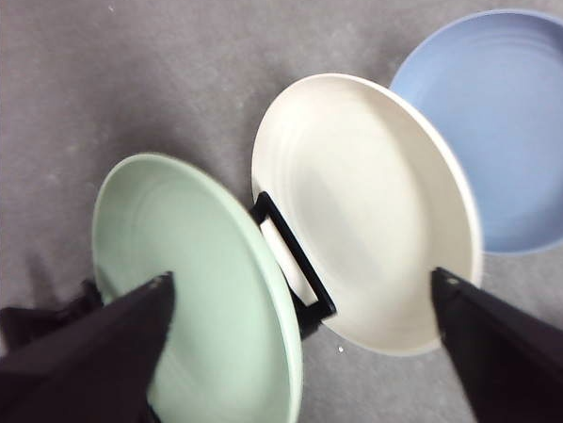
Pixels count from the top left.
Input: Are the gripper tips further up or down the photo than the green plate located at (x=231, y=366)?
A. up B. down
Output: A. up
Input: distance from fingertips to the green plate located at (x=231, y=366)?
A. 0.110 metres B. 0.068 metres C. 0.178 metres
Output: C. 0.178 metres
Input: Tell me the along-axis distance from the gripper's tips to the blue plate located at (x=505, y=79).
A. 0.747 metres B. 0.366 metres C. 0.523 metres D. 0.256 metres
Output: D. 0.256 metres
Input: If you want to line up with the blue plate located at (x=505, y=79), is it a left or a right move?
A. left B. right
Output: B. right
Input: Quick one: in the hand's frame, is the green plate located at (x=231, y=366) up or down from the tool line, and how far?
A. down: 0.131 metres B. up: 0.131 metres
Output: A. down: 0.131 metres
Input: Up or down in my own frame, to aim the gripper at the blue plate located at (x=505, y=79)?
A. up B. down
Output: A. up
